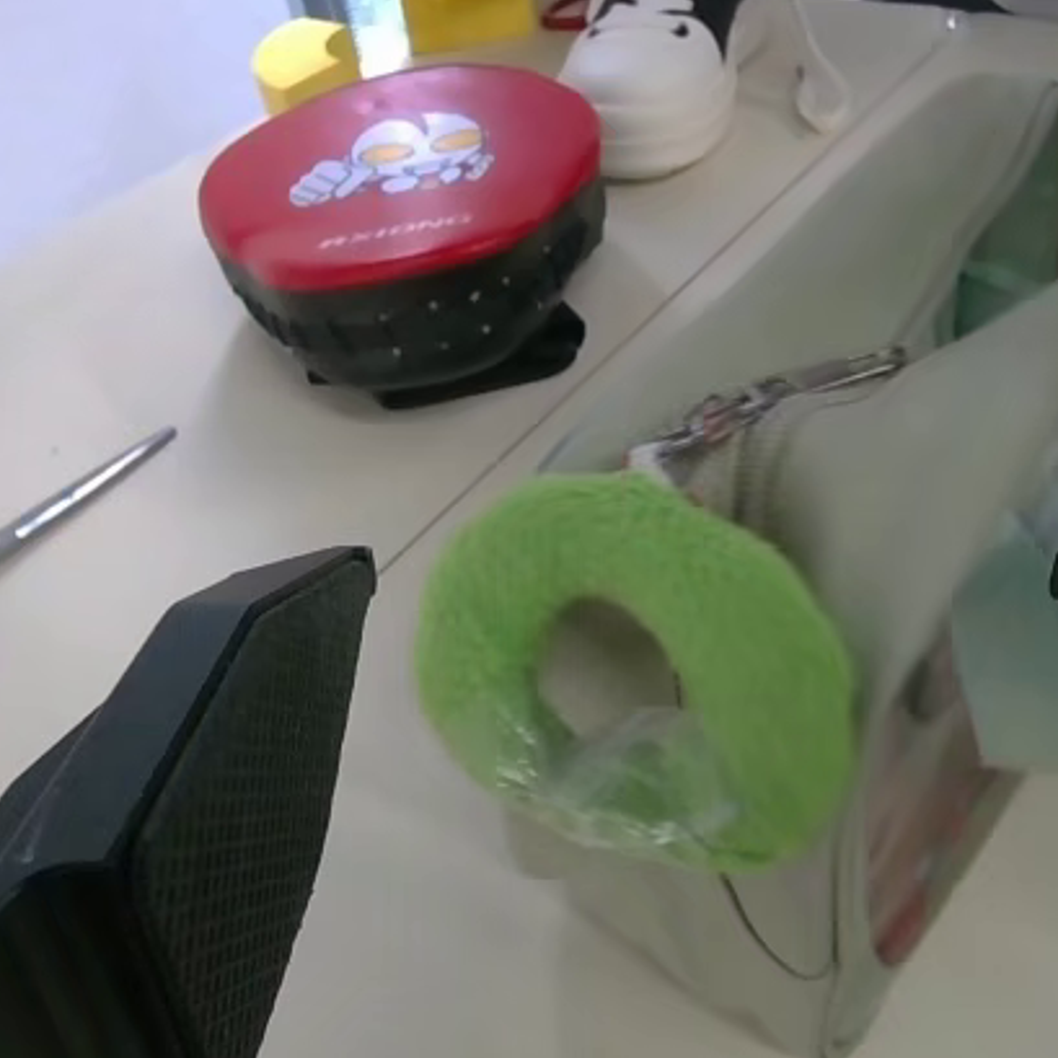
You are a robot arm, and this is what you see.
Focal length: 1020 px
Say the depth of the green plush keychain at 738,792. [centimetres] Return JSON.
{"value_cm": 14.9}

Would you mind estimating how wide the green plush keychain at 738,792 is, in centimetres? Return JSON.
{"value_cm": 7.1}

